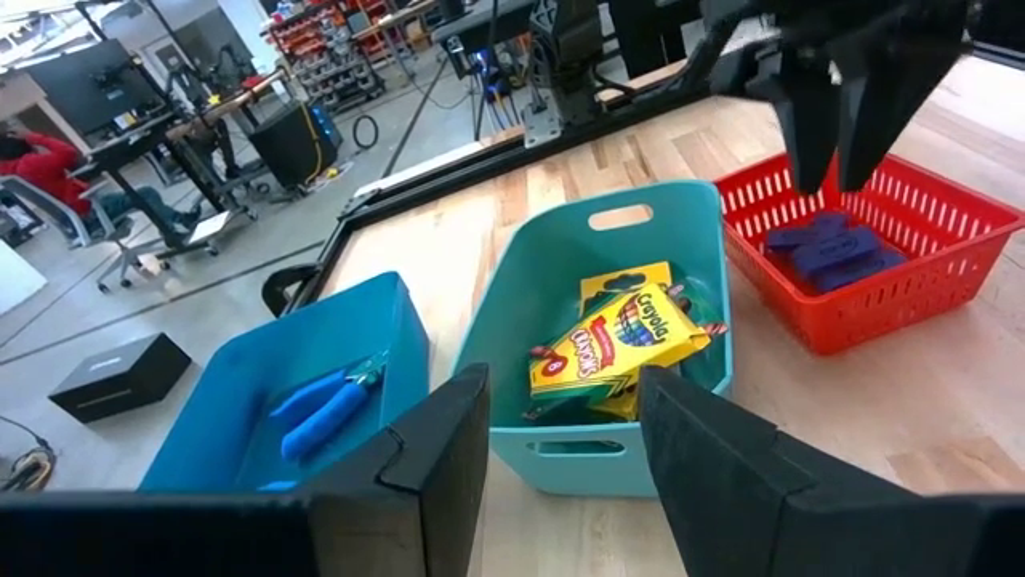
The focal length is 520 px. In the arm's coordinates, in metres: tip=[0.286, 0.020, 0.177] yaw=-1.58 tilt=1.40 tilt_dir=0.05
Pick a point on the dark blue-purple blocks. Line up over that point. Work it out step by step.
Dark blue-purple blocks: at (825, 249)
Spot straight below the gripper: below the picture
Error right in the picture ~ 0.148 m
Error up in the picture ~ 0.212 m
Picture right, in the arm's axes = (cos(yaw), sin(yaw)) = (cos(-1.58), sin(-1.58)) = (-0.009, -1.000)
Picture up, in the arm's axes = (-sin(yaw), cos(yaw)) = (1.000, -0.009)
Move = error right * picture right + error up * picture up = 0.148 * (-0.009, -1.000) + 0.212 * (1.000, -0.009) = (0.211, -0.150) m
New position = tip + move = (0.286, 0.020) + (0.211, -0.150) = (0.497, -0.130) m
Distance to move = sqrt(0.211**2 + (-0.150)**2) = 0.259 m
Already lined up (within 0.02 m)? 0.259 >= 0.02, so no
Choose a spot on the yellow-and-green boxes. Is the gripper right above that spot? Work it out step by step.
Yellow-and-green boxes: at (617, 335)
Spot straight below the gripper: below the picture
Error right in the picture ~ 0.007 m
Error up in the picture ~ 0.164 m
Picture right, in the arm's axes = (cos(yaw), sin(yaw)) = (cos(-1.58), sin(-1.58)) = (-0.009, -1.000)
Picture up, in the arm's axes = (-sin(yaw), cos(yaw)) = (1.000, -0.009)
Move = error right * picture right + error up * picture up = 0.007 * (-0.009, -1.000) + 0.164 * (1.000, -0.009) = (0.164, -0.008) m
New position = tip + move = (0.286, 0.020) + (0.164, -0.008) = (0.450, 0.012) m
Distance to move = sqrt(0.164**2 + (-0.008)**2) = 0.164 m
Lined up (within 0.02 m)? 0.164 >= 0.02, so no
